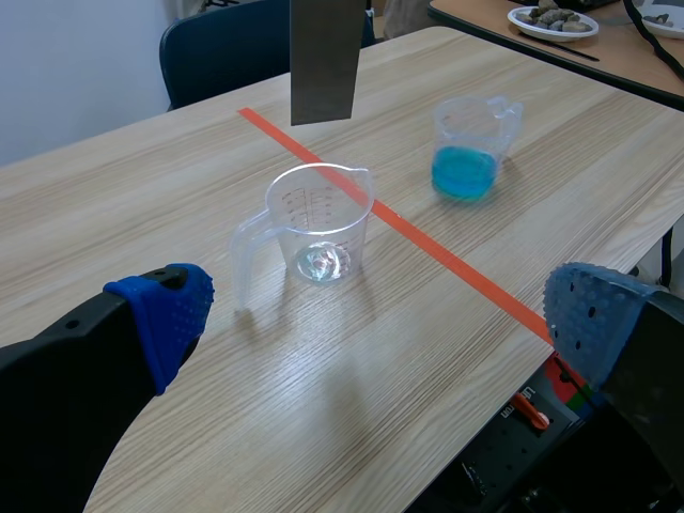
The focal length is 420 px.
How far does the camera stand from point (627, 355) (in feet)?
0.285

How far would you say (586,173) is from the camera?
0.540 m

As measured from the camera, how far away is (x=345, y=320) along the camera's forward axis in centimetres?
38.4

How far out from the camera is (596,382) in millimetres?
95

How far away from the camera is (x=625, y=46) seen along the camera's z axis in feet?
2.694

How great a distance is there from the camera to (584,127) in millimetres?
617

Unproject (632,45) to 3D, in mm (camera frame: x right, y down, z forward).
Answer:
(571, -438, 826)

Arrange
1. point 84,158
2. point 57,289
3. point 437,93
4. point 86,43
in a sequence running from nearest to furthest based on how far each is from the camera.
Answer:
point 57,289, point 84,158, point 437,93, point 86,43

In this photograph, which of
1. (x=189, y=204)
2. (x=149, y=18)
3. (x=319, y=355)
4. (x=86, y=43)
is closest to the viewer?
(x=319, y=355)

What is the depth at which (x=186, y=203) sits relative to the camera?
1.600 ft

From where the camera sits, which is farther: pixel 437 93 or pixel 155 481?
pixel 437 93

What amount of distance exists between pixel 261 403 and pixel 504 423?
357mm

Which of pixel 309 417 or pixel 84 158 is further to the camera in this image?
pixel 84 158

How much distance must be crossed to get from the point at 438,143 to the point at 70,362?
1.498 ft

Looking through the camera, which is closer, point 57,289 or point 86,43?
point 57,289

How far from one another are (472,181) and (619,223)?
0.573 ft

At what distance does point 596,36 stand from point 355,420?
3.097 feet

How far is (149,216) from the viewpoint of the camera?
18.59 inches

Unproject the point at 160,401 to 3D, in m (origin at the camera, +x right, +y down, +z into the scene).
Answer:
(-0.145, 0.107, 0.329)

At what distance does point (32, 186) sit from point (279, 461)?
455 mm

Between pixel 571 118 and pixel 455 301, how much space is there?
42.7cm

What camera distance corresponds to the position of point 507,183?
52.3cm

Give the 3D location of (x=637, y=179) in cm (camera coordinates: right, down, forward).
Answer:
(37.6, -11.1, 53.5)
